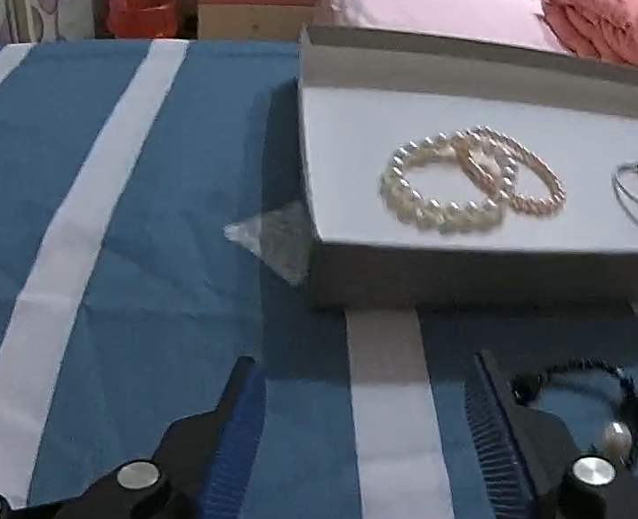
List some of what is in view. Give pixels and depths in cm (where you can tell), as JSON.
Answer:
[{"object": "small clear plastic bag", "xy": [278, 236]}, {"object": "grey shallow tray", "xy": [572, 275], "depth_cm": 19.6}, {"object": "pearl", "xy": [616, 440], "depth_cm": 15.8}]

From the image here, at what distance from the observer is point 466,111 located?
325 millimetres

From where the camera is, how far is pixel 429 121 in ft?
1.026

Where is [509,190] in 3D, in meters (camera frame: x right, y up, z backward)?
(0.094, 0.033, -0.258)

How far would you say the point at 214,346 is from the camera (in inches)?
7.44

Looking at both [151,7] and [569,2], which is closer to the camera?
[569,2]

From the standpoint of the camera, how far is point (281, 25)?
1.838 metres

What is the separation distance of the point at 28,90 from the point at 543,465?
357 mm

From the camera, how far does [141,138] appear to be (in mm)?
279

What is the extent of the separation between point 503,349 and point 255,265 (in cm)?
10.2

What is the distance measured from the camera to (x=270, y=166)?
269 millimetres

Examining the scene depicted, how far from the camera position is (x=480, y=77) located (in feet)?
1.129

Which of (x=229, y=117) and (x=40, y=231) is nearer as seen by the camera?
(x=40, y=231)

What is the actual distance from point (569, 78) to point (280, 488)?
0.336 metres

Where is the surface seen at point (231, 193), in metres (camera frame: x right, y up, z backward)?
(-0.040, 0.030, -0.250)

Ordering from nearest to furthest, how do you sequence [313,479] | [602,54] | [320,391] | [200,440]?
1. [200,440]
2. [313,479]
3. [320,391]
4. [602,54]

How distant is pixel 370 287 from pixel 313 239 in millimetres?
29

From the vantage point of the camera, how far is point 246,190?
9.94 inches
